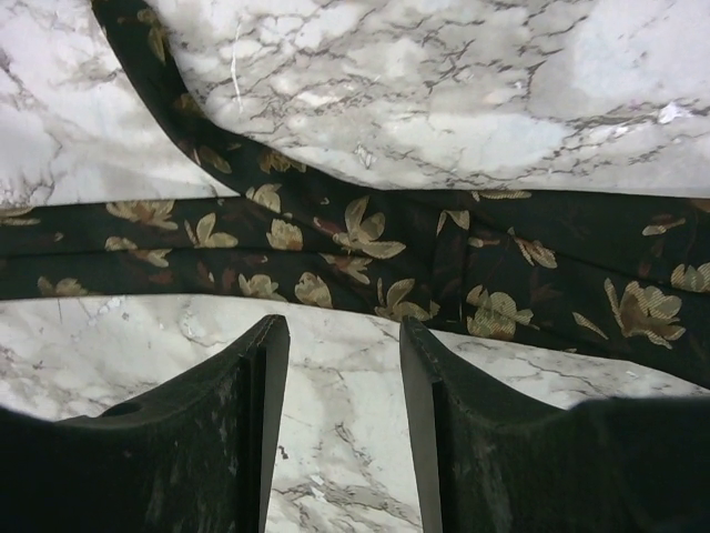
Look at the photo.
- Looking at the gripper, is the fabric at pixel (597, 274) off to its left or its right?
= right
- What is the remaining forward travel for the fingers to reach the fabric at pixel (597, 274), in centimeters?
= 3.1
